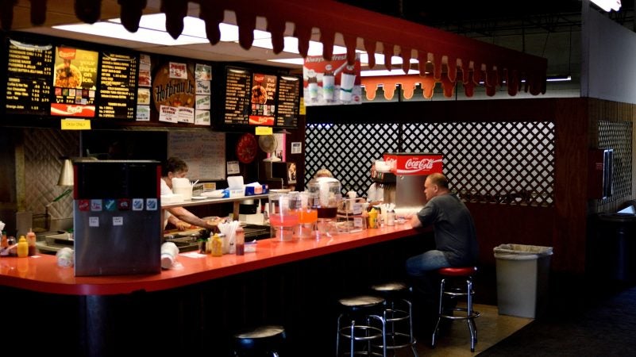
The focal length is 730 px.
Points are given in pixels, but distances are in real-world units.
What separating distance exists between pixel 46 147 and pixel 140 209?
266 centimetres

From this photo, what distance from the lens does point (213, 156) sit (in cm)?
839

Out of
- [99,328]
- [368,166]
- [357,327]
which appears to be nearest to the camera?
[99,328]

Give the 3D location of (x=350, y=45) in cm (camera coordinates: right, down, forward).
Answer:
(23, -95, 521)

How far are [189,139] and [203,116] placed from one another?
1.16 ft

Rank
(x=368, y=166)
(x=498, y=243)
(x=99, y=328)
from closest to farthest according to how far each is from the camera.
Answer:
(x=99, y=328)
(x=498, y=243)
(x=368, y=166)

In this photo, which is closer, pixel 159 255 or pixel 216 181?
pixel 159 255

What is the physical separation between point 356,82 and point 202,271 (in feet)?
8.03

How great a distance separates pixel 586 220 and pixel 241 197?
4655 millimetres

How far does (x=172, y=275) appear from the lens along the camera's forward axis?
4.28m

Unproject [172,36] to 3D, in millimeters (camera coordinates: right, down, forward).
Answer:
(-762, -743, 3836)

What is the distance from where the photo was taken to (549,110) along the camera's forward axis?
9594mm

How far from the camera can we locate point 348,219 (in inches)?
247

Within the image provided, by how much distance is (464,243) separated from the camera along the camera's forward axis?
20.4 ft

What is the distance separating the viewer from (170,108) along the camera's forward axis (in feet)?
24.4

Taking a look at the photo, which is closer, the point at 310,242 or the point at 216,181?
the point at 310,242

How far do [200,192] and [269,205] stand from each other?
1.60 metres

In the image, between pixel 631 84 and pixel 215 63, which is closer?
pixel 215 63

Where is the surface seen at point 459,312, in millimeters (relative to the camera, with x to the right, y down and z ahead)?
(1428, 1359, 7387)

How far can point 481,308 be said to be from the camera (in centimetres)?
774

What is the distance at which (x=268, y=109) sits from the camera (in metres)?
8.70

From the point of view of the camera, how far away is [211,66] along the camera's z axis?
7.93 metres

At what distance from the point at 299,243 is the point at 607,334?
3124mm
